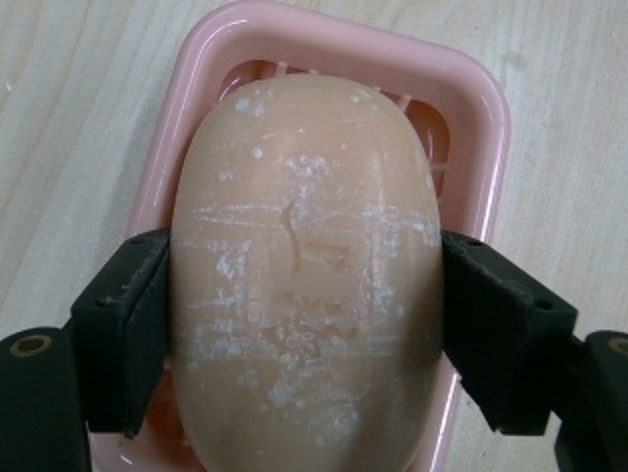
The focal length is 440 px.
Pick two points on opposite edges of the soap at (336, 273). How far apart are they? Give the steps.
Real size ≈ 5.2 cm
Edges: (171, 273), (441, 273)
Apparent size = 441 - 171 = 270 px
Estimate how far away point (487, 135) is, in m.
0.11
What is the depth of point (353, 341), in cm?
7.4
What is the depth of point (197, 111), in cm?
10.9
